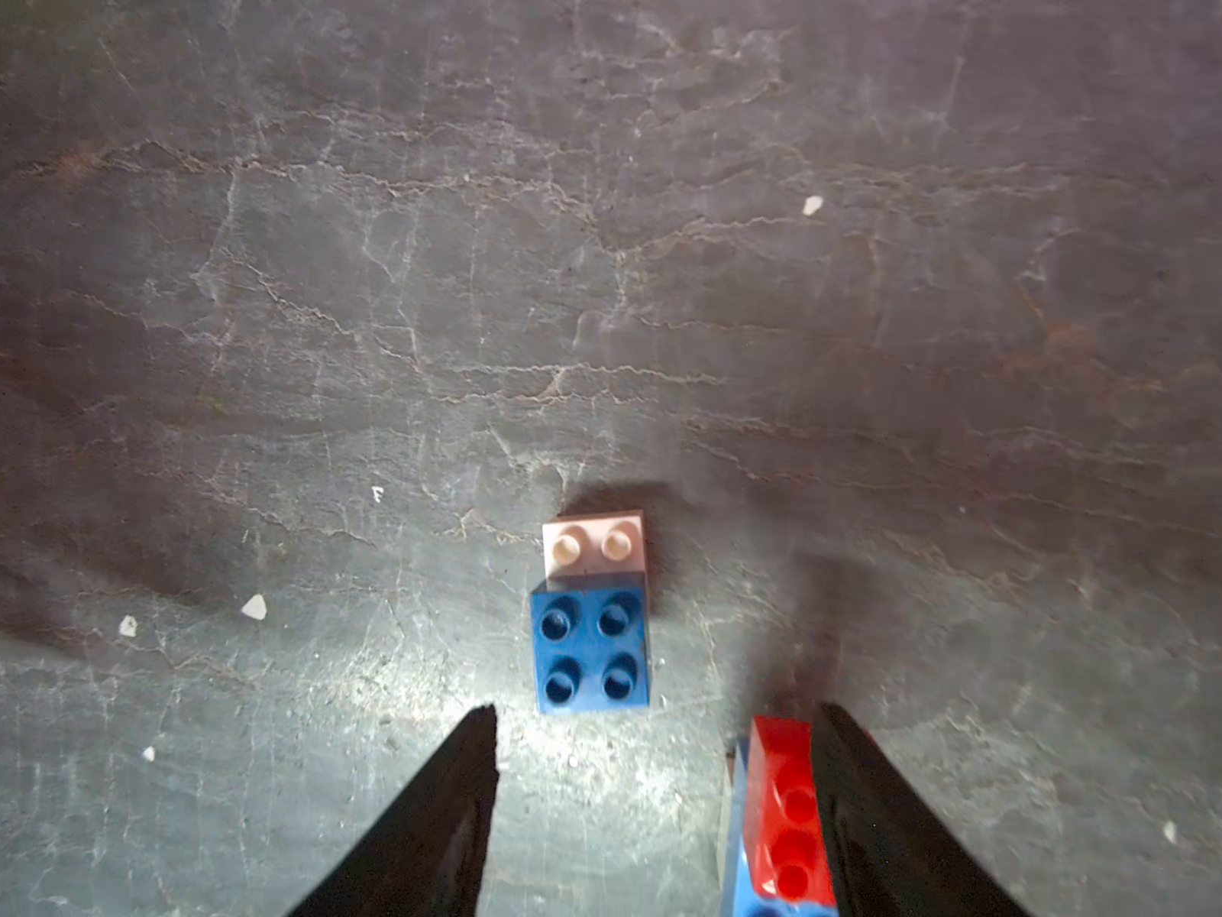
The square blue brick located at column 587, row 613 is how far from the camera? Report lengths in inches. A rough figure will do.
Depth: 6 inches.
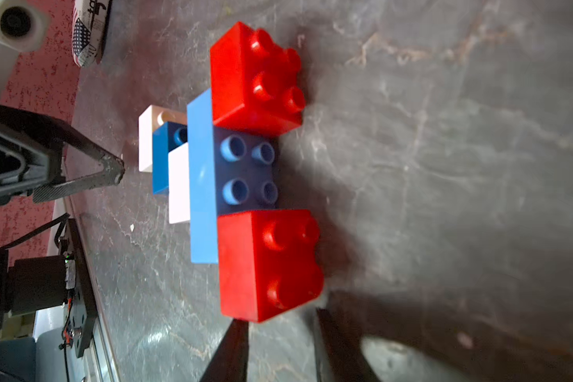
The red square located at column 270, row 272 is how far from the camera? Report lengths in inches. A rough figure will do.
Depth: 3 inches.
